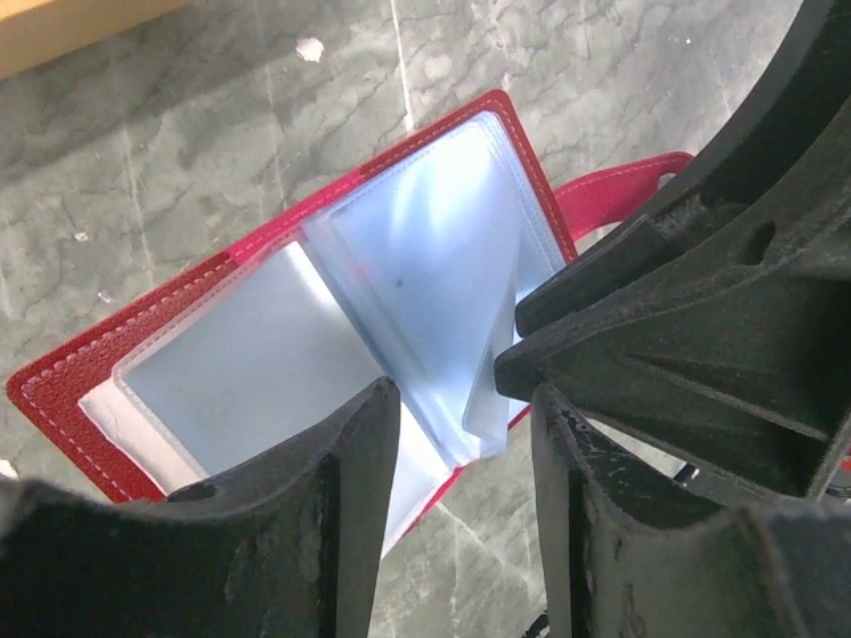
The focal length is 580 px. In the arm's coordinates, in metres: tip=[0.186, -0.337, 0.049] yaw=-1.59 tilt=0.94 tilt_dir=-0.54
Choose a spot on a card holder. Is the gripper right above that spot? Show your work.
Card holder: pixel (258, 359)
Spot straight below the gripper: (407, 369)
Error right in the picture ≈ -0.043 m
Error up in the picture ≈ 0.006 m
Picture right, in the arm's axes = (cos(yaw), sin(yaw)) = (cos(-1.59), sin(-1.59)) = (-0.019, -1.000)
Picture up, in the arm's axes = (-sin(yaw), cos(yaw)) = (1.000, -0.019)
Move = error right * picture right + error up * picture up = -0.043 * (-0.019, -1.000) + 0.006 * (1.000, -0.019) = (0.007, 0.043) m
New position = tip + move = (0.186, -0.337) + (0.007, 0.043) = (0.193, -0.294) m
Length of the move = sqrt(0.007^2 + 0.043^2) = 0.044 m
Lined up (within 0.02 m)? 0.044 >= 0.02, so no
